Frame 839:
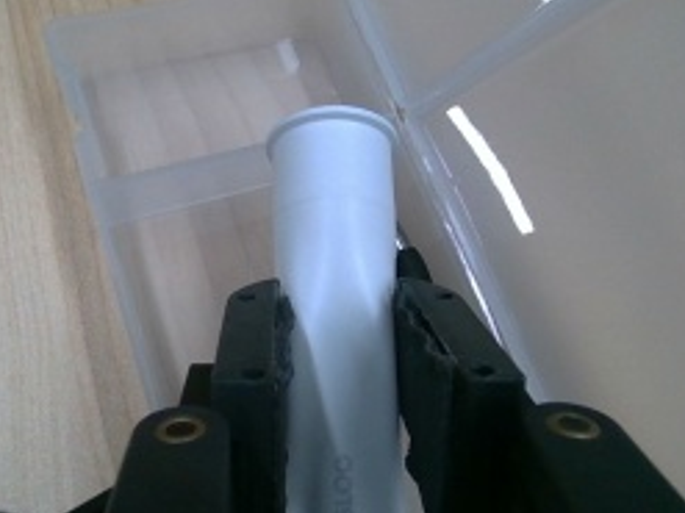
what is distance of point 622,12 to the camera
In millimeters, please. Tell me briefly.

Around 123 mm.

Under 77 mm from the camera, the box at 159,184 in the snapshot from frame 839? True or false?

False.

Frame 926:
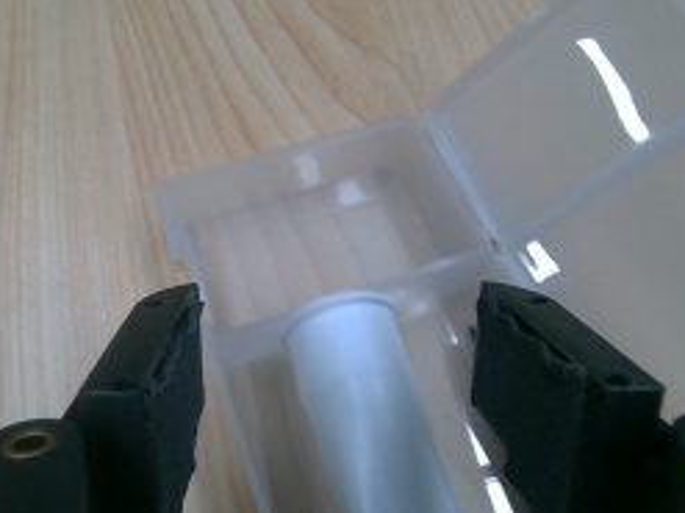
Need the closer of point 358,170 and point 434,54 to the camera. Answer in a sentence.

Point 358,170 is in front.

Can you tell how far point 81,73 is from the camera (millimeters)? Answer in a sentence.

Its depth is about 178 mm.

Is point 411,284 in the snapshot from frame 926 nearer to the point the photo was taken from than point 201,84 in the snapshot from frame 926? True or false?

True.

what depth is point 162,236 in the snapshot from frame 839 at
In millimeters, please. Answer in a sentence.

Point 162,236 in the snapshot from frame 839 sits about 139 mm away.

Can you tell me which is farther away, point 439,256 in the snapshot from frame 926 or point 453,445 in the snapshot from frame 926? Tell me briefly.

Farther: point 439,256 in the snapshot from frame 926

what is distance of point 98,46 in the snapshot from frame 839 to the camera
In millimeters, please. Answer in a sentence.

Point 98,46 in the snapshot from frame 839 sits about 153 mm away.

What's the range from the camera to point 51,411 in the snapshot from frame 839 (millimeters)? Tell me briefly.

Close to 120 mm.

